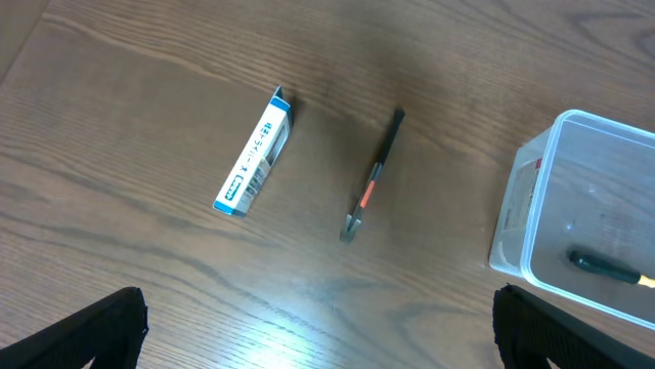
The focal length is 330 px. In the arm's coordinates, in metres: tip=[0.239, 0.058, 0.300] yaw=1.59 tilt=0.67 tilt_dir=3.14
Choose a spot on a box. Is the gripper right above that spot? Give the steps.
Box: at (247, 178)
Where the gripper would land: (323, 268)
Gap right in the picture ≈ -0.080 m
Gap up in the picture ≈ 0.092 m
Picture right, in the arm's axes = (cos(yaw), sin(yaw)) = (cos(1.59), sin(1.59)) = (-0.019, 1.000)
Picture up, in the arm's axes = (-sin(yaw), cos(yaw)) = (-1.000, -0.019)
Move = gap right × picture right + gap up × picture up = -0.080 × (-0.019, 1.000) + 0.092 × (-1.000, -0.019) = (-0.090, -0.082) m
Goal = tip + move = (0.239, 0.058) + (-0.090, -0.082) = (0.149, -0.024) m
Distance to move = √((-0.090)² + (-0.082)²) = 0.122 m
Lined up (within 0.02 m)? 0.122 ≥ 0.02, so no
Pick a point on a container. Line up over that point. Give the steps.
Container: at (578, 203)
Where the gripper would land: (323, 268)
Gap right in the picture ≈ 0.321 m
Gap up in the picture ≈ 0.081 m
Picture right, in the arm's axes = (cos(yaw), sin(yaw)) = (cos(1.59), sin(1.59)) = (-0.019, 1.000)
Picture up, in the arm's axes = (-sin(yaw), cos(yaw)) = (-1.000, -0.019)
Move = gap right × picture right + gap up × picture up = 0.321 × (-0.019, 1.000) + 0.081 × (-1.000, -0.019) = (-0.087, 0.319) m
Goal = tip + move = (0.239, 0.058) + (-0.087, 0.319) = (0.152, 0.377) m
Distance to move = √((-0.087)² + 0.319²) = 0.331 m
Lined up before the move (within 0.02 m)? 0.331 ≥ 0.02, so no
